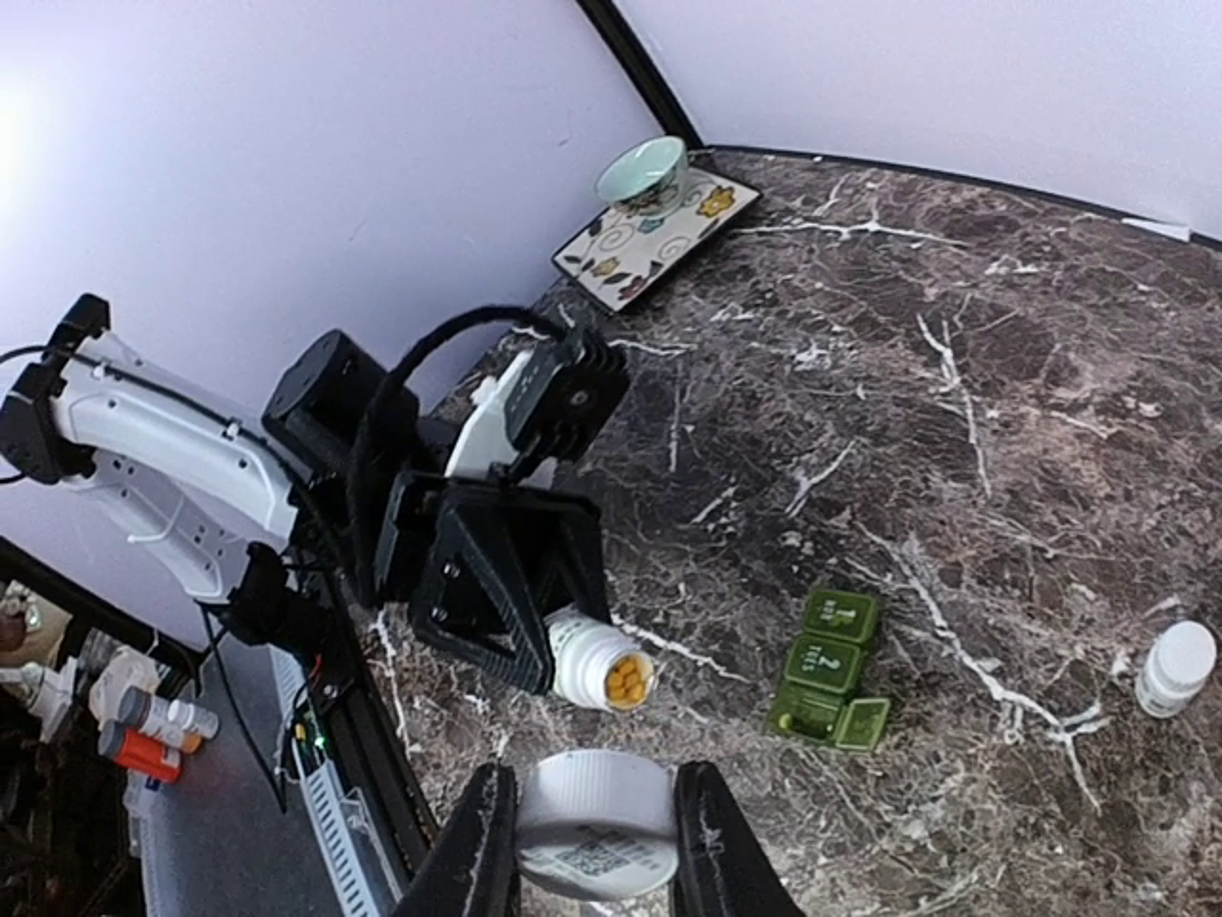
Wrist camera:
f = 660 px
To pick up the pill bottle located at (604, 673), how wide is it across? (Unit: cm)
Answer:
Roughly 3.8 centimetres
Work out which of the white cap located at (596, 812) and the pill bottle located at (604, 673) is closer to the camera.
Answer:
The white cap
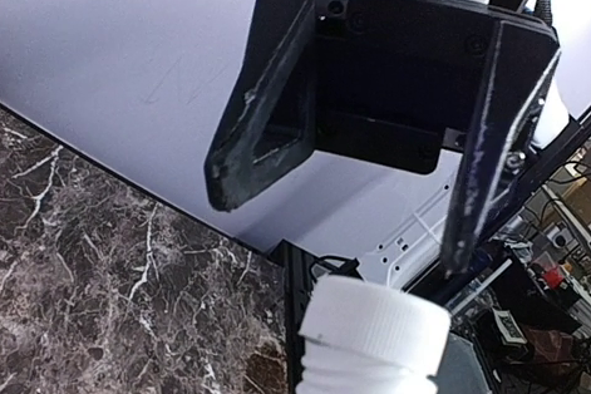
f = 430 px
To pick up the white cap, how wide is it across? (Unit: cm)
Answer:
Roughly 1.1 centimetres
